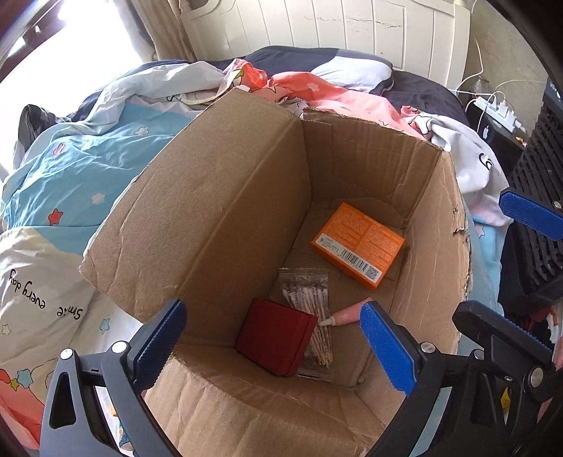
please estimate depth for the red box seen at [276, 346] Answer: 197mm
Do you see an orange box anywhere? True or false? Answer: true
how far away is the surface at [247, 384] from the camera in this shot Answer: 123mm
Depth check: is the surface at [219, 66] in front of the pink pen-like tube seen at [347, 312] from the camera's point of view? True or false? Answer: false
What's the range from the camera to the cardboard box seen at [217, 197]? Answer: 154mm
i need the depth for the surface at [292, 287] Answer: 261mm
